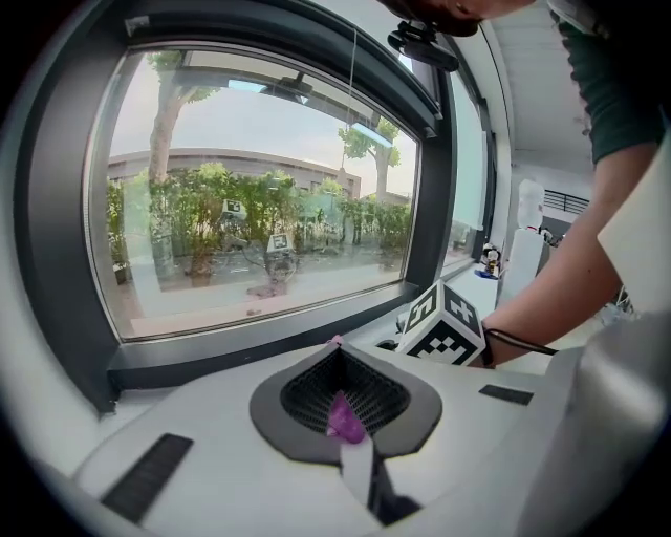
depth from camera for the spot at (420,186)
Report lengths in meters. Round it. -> 0.52 m.
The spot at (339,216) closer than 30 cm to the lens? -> No.
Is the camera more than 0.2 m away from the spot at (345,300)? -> Yes.
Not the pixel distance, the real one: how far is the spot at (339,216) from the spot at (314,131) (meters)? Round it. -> 0.21 m.
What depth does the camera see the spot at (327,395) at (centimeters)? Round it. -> 8 cm.
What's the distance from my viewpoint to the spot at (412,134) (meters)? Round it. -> 0.44 m.
